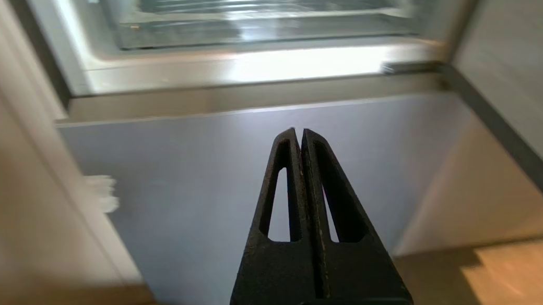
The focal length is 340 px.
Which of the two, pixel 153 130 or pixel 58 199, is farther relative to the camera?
pixel 58 199

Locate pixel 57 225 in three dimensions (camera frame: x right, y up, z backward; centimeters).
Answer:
(-46.1, -15.7, -71.5)

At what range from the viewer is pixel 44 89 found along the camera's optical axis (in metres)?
0.488

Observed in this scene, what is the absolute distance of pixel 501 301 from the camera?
1.026 metres

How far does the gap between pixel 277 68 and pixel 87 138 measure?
284mm

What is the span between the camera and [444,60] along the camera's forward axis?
1.691ft

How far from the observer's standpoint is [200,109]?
0.463m

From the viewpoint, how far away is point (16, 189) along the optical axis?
2.039ft

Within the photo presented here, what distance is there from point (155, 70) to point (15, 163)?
0.329m

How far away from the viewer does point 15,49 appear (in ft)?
1.446

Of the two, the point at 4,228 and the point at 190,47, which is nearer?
the point at 190,47

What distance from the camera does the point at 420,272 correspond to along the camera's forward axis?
3.633 ft

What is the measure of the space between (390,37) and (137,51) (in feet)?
1.222

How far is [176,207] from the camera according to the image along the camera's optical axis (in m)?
0.587

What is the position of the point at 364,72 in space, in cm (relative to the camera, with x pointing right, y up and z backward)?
(14.4, 12.4, -51.7)

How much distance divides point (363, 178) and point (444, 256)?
0.747 m

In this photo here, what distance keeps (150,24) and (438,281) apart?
3.682 ft

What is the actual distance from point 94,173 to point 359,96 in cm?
41.1

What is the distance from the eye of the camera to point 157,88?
491mm

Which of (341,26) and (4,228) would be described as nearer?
(341,26)

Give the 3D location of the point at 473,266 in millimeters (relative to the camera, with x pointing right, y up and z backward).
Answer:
(676, -383, -1110)
